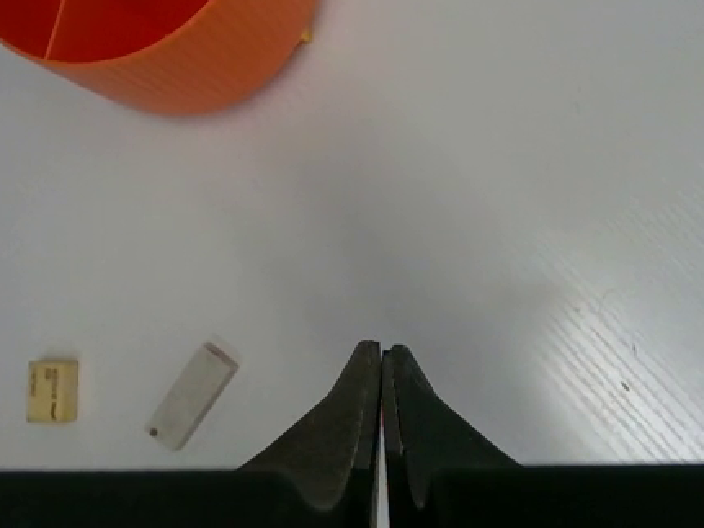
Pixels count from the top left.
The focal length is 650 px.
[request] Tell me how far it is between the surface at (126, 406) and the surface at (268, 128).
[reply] approx. 165 millimetres
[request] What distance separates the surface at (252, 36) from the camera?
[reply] approx. 281 millimetres
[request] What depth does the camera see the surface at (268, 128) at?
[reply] approx. 341 millimetres
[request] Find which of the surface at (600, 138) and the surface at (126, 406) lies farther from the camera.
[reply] the surface at (126, 406)
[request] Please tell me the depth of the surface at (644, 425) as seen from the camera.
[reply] approx. 282 millimetres
